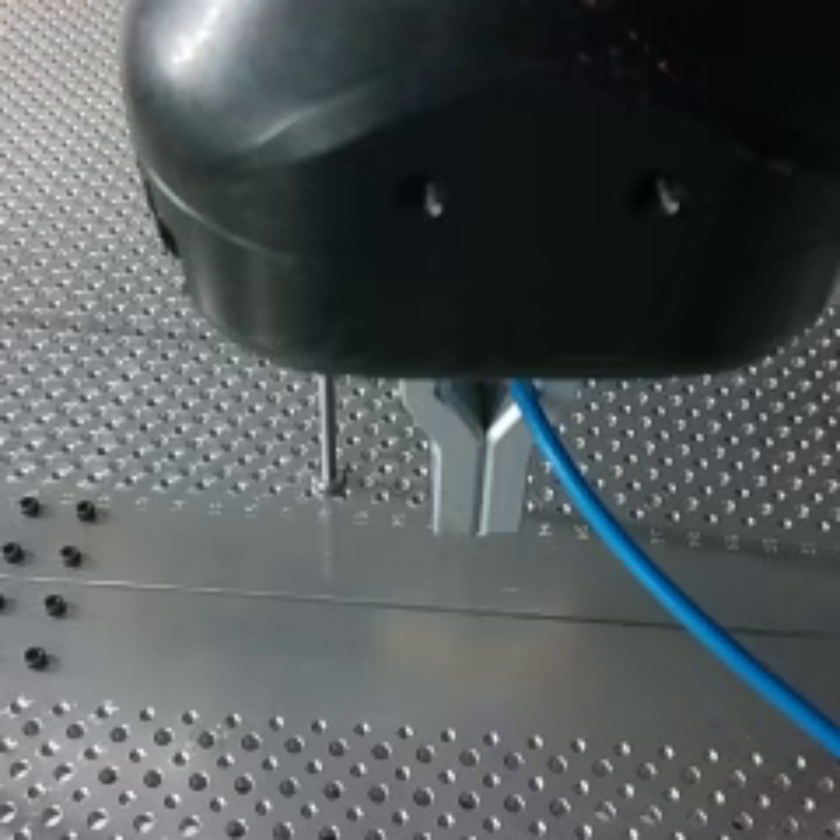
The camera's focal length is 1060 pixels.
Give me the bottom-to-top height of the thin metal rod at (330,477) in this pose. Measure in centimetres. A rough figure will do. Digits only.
7
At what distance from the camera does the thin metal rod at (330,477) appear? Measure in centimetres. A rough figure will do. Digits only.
59
